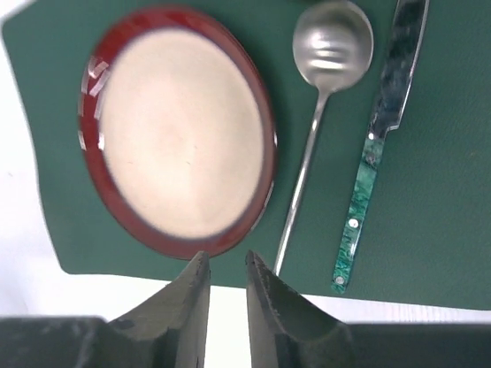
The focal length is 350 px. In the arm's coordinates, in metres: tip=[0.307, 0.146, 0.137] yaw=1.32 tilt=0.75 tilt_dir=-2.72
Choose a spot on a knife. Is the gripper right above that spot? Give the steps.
Knife: at (410, 19)
Spot straight below the gripper: (314, 194)
Error right in the image: about 0.048 m
Error up in the image: about 0.108 m
Image right, in the arm's axes = (cos(yaw), sin(yaw)) = (cos(1.32), sin(1.32)) = (0.248, 0.969)
Image up, in the arm's axes = (-sin(yaw), cos(yaw)) = (-0.969, 0.248)
Move = error right * image right + error up * image up = 0.048 * (0.248, 0.969) + 0.108 * (-0.969, 0.248) = (-0.093, 0.073) m
New position = tip + move = (0.307, 0.146) + (-0.093, 0.073) = (0.214, 0.219) m
Distance to move = sqrt((-0.093)^2 + 0.073^2) = 0.118 m
Lined up (within 0.02 m)? 0.118 >= 0.02, so no
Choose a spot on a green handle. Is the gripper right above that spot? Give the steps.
Green handle: at (372, 152)
Spot straight below the gripper: (314, 194)
Error right in the image: about 0.037 m
Error up in the image: about 0.033 m
Image right, in the arm's axes = (cos(yaw), sin(yaw)) = (cos(1.32), sin(1.32)) = (0.248, 0.969)
Image up, in the arm's axes = (-sin(yaw), cos(yaw)) = (-0.969, 0.248)
Move = error right * image right + error up * image up = 0.037 * (0.248, 0.969) + 0.033 * (-0.969, 0.248) = (-0.023, 0.044) m
New position = tip + move = (0.307, 0.146) + (-0.023, 0.044) = (0.284, 0.190) m
Distance to move = sqrt((-0.023)^2 + 0.044^2) = 0.050 m
Lined up (within 0.02 m)? 0.050 >= 0.02, so no
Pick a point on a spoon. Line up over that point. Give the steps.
Spoon: at (333, 37)
Spot straight below the gripper: (314, 194)
Error right in the image: about 0.010 m
Error up in the image: about 0.099 m
Image right, in the arm's axes = (cos(yaw), sin(yaw)) = (cos(1.32), sin(1.32)) = (0.248, 0.969)
Image up, in the arm's axes = (-sin(yaw), cos(yaw)) = (-0.969, 0.248)
Move = error right * image right + error up * image up = 0.010 * (0.248, 0.969) + 0.099 * (-0.969, 0.248) = (-0.093, 0.034) m
New position = tip + move = (0.307, 0.146) + (-0.093, 0.034) = (0.214, 0.180) m
Distance to move = sqrt((-0.093)^2 + 0.034^2) = 0.099 m
Lined up already (within 0.02 m)? 0.099 >= 0.02, so no
